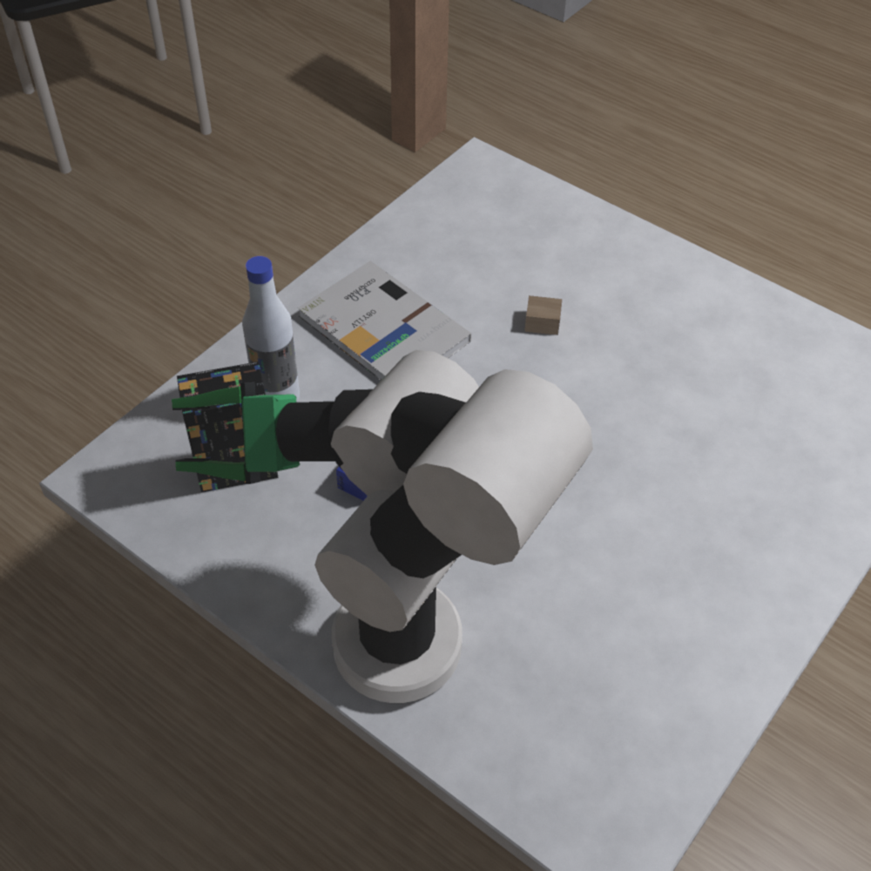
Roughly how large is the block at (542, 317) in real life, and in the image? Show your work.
Real span ~ 5.1 cm
Endpoints: (541, 333), (545, 297)
Span in the image = sqrt((545 - 541)**2 + (333 - 297)**2) = 36 px
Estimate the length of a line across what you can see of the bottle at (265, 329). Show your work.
Real span ~ 5.8 cm
Endpoints: (244, 332), (291, 326)
Span in the image = sqrt((291 - 244)**2 + (332 - 326)**2) = 47 px
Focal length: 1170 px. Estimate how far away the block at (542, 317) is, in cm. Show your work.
Distance from the camera = focal length * real span / span in the image = 1170 * 5.1 / 36 = 165.8 cm
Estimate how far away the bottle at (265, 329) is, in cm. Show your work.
Distance from the camera = focal length * real span / span in the image = 1170 * 5.8 / 47 = 144.4 cm
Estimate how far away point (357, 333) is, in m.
1.593
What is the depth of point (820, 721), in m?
2.080
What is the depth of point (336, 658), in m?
1.273
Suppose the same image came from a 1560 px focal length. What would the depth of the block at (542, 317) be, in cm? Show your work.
Distance from the camera = focal length * real span / span in the image = 1560 * 5.1 / 36 = 221.0 cm
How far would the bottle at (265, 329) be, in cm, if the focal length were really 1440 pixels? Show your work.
Distance from the camera = focal length * real span / span in the image = 1440 * 5.8 / 47 = 177.7 cm
